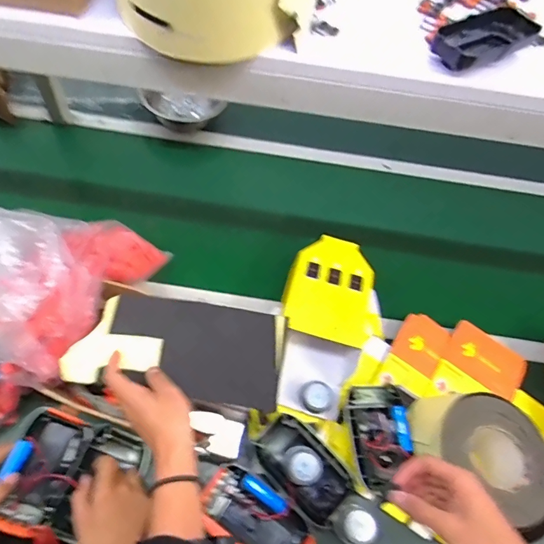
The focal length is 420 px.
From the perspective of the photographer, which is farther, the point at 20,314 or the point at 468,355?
the point at 468,355

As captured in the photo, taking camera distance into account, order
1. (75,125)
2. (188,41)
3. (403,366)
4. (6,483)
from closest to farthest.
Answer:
1. (188,41)
2. (6,483)
3. (403,366)
4. (75,125)

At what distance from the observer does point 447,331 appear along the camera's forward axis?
2.707 ft

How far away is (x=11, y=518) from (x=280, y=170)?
0.880 metres

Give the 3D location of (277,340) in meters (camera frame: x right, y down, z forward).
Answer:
(0.006, 0.105, 0.644)

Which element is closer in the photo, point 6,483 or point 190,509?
point 190,509

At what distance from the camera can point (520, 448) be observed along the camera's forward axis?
64.4 cm

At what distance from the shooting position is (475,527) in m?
0.426

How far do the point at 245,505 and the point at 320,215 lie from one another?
2.481ft

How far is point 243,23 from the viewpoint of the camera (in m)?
0.365

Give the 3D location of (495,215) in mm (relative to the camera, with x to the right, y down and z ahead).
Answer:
(556, -144, 1117)

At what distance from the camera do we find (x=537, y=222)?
3.703ft

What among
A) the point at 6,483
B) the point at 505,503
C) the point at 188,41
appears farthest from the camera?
the point at 505,503

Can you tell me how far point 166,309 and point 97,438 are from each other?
0.742 ft

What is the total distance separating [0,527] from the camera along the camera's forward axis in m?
0.526

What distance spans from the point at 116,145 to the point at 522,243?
3.629ft

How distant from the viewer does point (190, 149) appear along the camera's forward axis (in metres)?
1.062

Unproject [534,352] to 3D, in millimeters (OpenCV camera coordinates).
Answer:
(498, 154, 858)

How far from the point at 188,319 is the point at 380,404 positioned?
0.341m

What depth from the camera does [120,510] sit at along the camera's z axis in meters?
0.525

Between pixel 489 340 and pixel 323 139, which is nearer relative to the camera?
pixel 489 340

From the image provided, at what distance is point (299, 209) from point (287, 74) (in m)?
0.744

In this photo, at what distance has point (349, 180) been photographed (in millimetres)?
1066
